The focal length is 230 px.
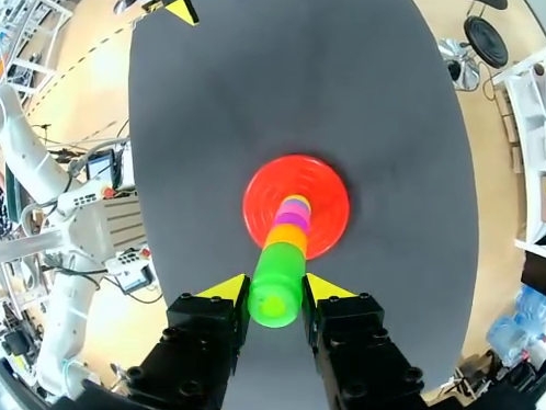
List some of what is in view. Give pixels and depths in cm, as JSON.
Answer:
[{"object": "green cylinder", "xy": [276, 309], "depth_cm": 8.2}]

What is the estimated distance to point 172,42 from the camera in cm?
38.0

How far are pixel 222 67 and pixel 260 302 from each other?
1.385ft

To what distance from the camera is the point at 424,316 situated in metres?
0.366

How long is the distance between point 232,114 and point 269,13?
0.765 ft

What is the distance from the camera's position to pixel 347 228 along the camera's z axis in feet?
1.223

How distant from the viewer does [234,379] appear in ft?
1.453

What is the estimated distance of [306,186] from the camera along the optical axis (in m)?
0.351

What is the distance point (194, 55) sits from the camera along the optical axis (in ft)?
1.236

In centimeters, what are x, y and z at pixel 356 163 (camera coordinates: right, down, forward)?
(13.7, -6.7, 35.9)

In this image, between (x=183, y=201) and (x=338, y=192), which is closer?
(x=338, y=192)

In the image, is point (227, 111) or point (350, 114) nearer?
point (350, 114)

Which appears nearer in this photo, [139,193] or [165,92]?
[165,92]

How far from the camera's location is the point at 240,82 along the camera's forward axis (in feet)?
1.216

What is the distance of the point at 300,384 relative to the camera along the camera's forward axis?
420mm

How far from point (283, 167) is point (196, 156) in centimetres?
16.2

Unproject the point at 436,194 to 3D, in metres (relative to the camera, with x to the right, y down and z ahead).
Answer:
(0.293, -0.015, 0.341)

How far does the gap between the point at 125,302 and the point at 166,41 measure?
5.417 ft
